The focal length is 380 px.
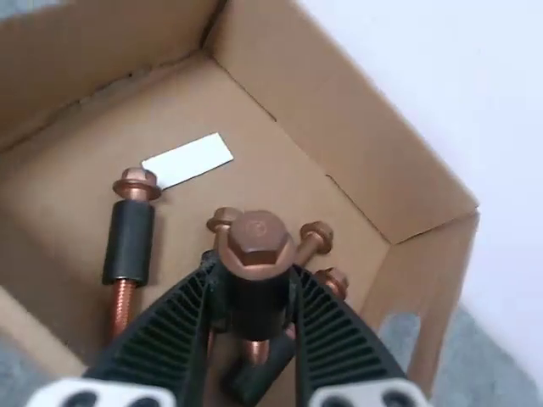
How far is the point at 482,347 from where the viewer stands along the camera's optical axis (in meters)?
0.276

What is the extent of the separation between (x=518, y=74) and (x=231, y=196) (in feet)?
0.529

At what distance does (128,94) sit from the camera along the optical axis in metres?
0.198

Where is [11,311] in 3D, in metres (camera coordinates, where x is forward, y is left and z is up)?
(0.087, 0.061, -0.025)

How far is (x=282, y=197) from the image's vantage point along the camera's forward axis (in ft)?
0.748

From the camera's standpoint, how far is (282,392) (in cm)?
18.3

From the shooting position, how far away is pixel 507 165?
221 mm

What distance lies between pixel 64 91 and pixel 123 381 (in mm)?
137

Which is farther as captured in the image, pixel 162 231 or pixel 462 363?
pixel 462 363

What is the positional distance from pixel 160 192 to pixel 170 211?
18 millimetres

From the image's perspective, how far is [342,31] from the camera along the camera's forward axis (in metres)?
0.234

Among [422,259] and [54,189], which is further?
[422,259]

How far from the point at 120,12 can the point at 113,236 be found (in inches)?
3.59

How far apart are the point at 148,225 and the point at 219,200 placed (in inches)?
1.88

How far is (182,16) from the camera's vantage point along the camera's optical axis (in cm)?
19.5

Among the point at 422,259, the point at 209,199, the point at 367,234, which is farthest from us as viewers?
the point at 367,234

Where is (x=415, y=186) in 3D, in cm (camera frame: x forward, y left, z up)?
(22.6, -8.0, 1.0)

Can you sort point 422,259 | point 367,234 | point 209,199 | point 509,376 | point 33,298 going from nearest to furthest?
point 33,298, point 209,199, point 422,259, point 367,234, point 509,376

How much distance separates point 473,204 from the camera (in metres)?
0.215

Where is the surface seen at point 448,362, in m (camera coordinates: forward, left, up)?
(0.252, -0.110, -0.104)

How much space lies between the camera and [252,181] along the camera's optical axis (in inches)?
8.68

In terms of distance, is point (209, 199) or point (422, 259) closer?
point (209, 199)

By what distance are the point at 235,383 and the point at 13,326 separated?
3.80 inches
